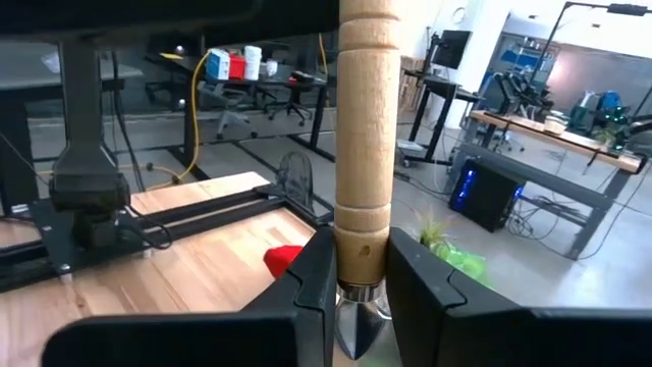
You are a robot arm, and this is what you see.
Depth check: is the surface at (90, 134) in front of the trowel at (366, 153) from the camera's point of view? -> No
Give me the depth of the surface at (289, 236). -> 68.8 cm
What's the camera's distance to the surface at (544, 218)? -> 325.8 cm
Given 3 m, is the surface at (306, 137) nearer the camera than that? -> No
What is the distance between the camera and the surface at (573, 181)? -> 288.8 cm
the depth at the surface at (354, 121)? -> 9.0 cm
